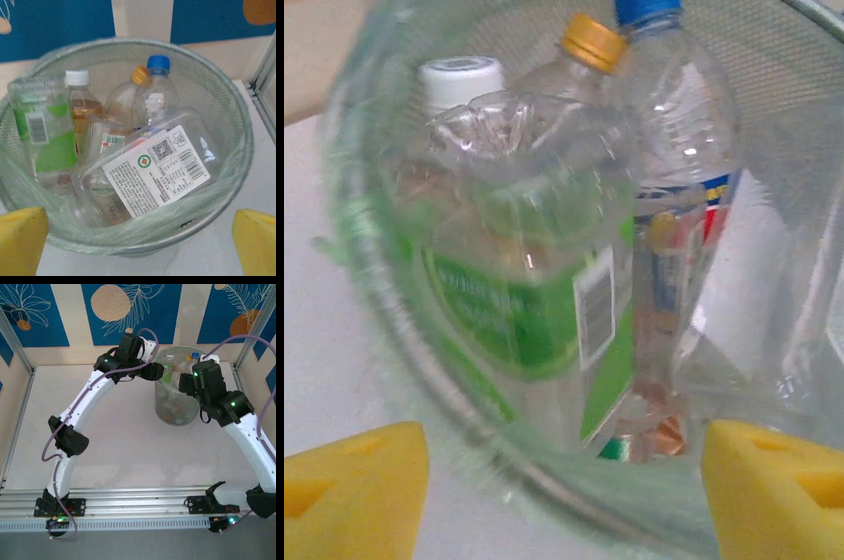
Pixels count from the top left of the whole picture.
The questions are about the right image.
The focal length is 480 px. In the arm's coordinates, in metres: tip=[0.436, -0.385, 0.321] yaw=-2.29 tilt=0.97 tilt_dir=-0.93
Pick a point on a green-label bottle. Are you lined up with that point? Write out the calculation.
Green-label bottle: at (533, 305)
Where the gripper would land, going straight down: (540, 457)
Gap right in the picture: about -0.003 m
Gap up in the picture: about 0.036 m
Picture right, in the arm's axes = (cos(yaw), sin(yaw)) = (cos(-2.29), sin(-2.29)) = (-0.659, -0.752)
Picture up, in the arm's axes = (-sin(yaw), cos(yaw)) = (0.752, -0.659)
Move = gap right * picture right + gap up * picture up = -0.003 * (-0.659, -0.752) + 0.036 * (0.752, -0.659) = (0.029, -0.021) m
Goal = tip + move = (0.436, -0.385) + (0.029, -0.021) = (0.465, -0.406) m
Length of the move = sqrt(0.029^2 + (-0.021)^2) = 0.036 m
Lined up (within 0.02 m)? 0.036 >= 0.02, so no
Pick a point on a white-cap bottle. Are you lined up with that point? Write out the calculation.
White-cap bottle: at (459, 79)
Where the gripper would land, going straight down: (540, 457)
Gap right in the picture: about -0.029 m
Gap up in the picture: about 0.125 m
Picture right, in the arm's axes = (cos(yaw), sin(yaw)) = (cos(-2.29), sin(-2.29)) = (-0.659, -0.752)
Picture up, in the arm's axes = (-sin(yaw), cos(yaw)) = (0.752, -0.659)
Move = gap right * picture right + gap up * picture up = -0.029 * (-0.659, -0.752) + 0.125 * (0.752, -0.659) = (0.113, -0.061) m
Goal = tip + move = (0.436, -0.385) + (0.113, -0.061) = (0.549, -0.446) m
Length of the move = sqrt(0.113^2 + (-0.061)^2) = 0.128 m
Lined up (within 0.02 m)? 0.128 >= 0.02, so no
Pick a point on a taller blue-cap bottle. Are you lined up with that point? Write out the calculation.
Taller blue-cap bottle: at (679, 122)
Where the gripper would land, going straight down: (540, 457)
Gap right in the picture: about 0.077 m
Gap up in the picture: about 0.158 m
Picture right, in the arm's axes = (cos(yaw), sin(yaw)) = (cos(-2.29), sin(-2.29)) = (-0.659, -0.752)
Picture up, in the arm's axes = (-sin(yaw), cos(yaw)) = (0.752, -0.659)
Move = gap right * picture right + gap up * picture up = 0.077 * (-0.659, -0.752) + 0.158 * (0.752, -0.659) = (0.068, -0.162) m
Goal = tip + move = (0.436, -0.385) + (0.068, -0.162) = (0.504, -0.547) m
Length of the move = sqrt(0.068^2 + (-0.162)^2) = 0.176 m
Lined up (within 0.02 m)? 0.176 >= 0.02, so no
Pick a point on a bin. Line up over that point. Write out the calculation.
Bin: at (788, 55)
Where the gripper would land, going straight down: (540, 457)
Gap right in the picture: about 0.139 m
Gap up in the picture: about 0.204 m
Picture right, in the arm's axes = (cos(yaw), sin(yaw)) = (cos(-2.29), sin(-2.29)) = (-0.659, -0.752)
Picture up, in the arm's axes = (-sin(yaw), cos(yaw)) = (0.752, -0.659)
Move = gap right * picture right + gap up * picture up = 0.139 * (-0.659, -0.752) + 0.204 * (0.752, -0.659) = (0.062, -0.239) m
Goal = tip + move = (0.436, -0.385) + (0.062, -0.239) = (0.498, -0.624) m
Length of the move = sqrt(0.062^2 + (-0.239)^2) = 0.247 m
Lined up before moving (within 0.02 m)? 0.247 >= 0.02, so no
